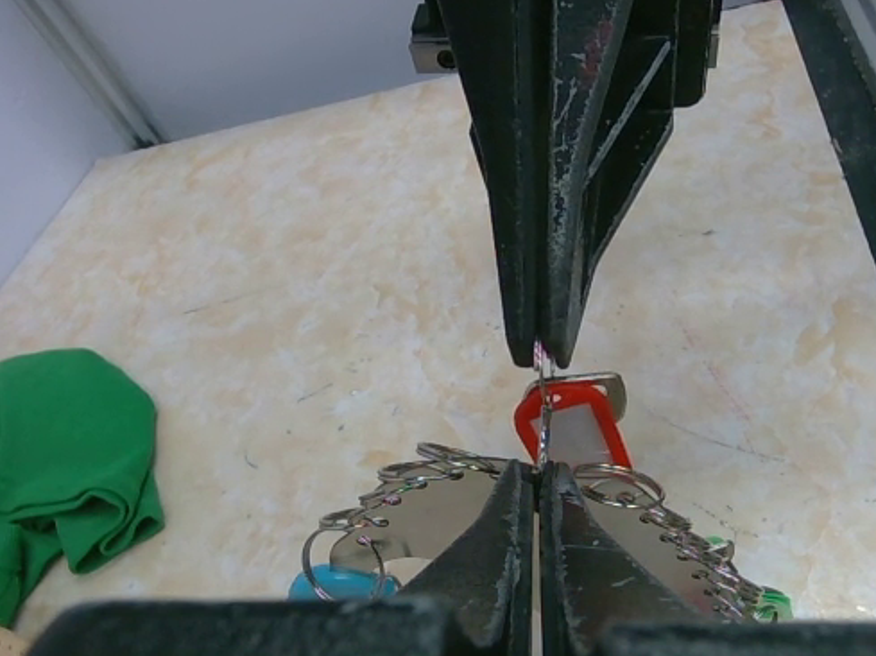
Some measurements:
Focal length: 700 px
What distance lies between the green cloth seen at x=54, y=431 and the tips of the gripper? A rough figure will do. Spell it out.
forty-one centimetres
